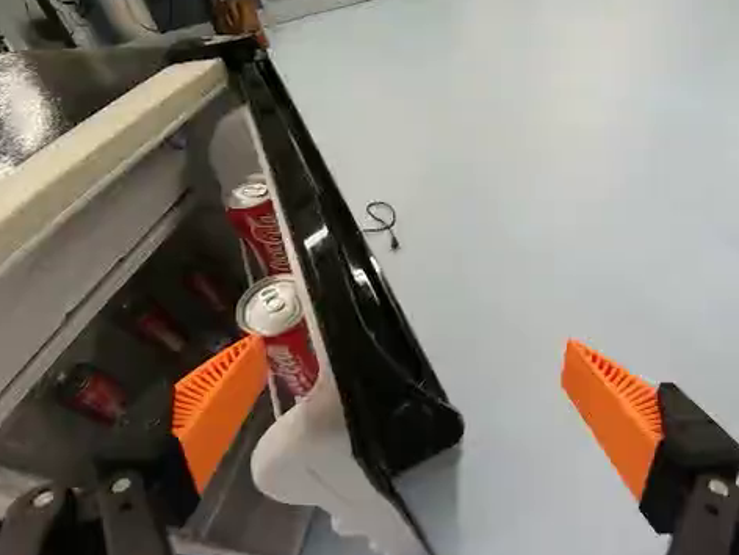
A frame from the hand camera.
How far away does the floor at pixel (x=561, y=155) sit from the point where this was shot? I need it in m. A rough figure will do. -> 1.5
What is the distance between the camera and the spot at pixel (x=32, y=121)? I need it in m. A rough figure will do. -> 0.4
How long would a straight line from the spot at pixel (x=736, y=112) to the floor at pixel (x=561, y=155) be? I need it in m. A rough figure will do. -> 1.0
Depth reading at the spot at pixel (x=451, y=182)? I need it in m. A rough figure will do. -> 1.5
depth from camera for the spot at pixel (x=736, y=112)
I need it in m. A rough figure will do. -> 1.5
